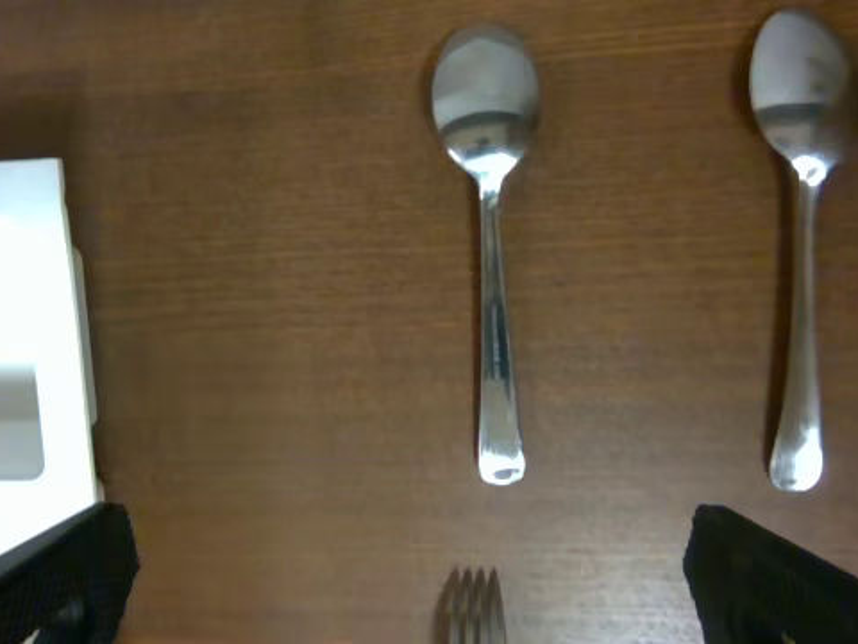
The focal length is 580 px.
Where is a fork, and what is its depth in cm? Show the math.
Pixel: (474, 607)
Endpoints: (445, 606), (501, 606)
Apparent span = 501 - 445 = 56 px
Actual span ≈ 2.4 cm
Distance = focal length · actual span / apparent span = 580 · 2.4 / 56 = 24.9 cm
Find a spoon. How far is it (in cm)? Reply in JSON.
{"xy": [487, 92], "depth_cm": 22.7}
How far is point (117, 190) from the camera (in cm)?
25.1
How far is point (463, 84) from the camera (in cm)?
22.8
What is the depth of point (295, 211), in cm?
24.6
